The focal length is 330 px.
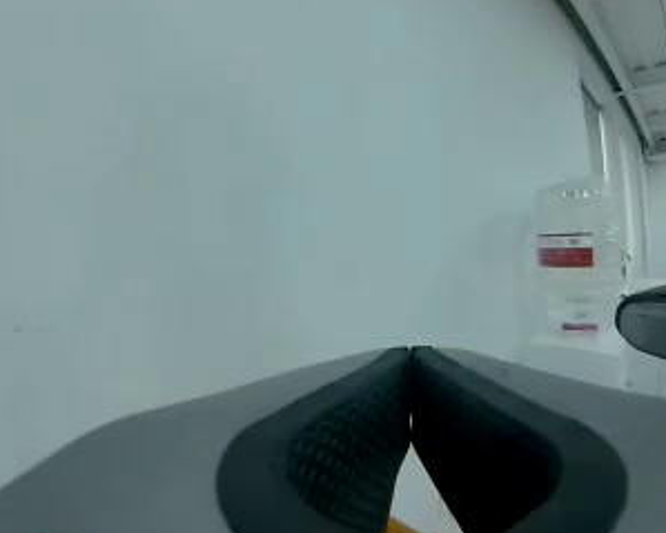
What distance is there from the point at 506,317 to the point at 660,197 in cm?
585.5

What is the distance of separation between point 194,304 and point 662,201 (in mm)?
6778

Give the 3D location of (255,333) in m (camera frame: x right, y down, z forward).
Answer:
(-0.133, 0.115, 0.596)

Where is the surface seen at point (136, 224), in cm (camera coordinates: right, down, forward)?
(-28.9, -5.1, 48.1)

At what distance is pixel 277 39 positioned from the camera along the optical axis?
56.9 centimetres

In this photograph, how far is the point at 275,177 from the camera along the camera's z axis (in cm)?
59.7

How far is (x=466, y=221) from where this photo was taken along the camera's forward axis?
93.5 cm

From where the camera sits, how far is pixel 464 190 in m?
0.92

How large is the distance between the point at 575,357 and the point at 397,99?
2.991ft

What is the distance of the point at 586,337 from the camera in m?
0.85

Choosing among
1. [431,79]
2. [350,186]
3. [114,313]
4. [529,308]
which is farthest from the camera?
[529,308]

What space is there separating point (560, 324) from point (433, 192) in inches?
23.51

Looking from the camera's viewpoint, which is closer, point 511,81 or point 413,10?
point 413,10

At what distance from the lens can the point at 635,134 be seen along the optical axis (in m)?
3.83

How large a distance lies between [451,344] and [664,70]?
14.038ft

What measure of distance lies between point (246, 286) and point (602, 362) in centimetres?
95.8

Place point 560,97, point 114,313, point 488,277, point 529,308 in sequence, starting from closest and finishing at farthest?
1. point 114,313
2. point 488,277
3. point 529,308
4. point 560,97

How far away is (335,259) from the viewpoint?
682 mm

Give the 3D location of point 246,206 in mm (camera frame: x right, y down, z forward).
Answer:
(-149, -98, 573)

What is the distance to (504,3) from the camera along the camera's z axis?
1116mm

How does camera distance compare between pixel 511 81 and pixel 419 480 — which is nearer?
pixel 419 480

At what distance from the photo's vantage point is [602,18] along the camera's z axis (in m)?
1.76
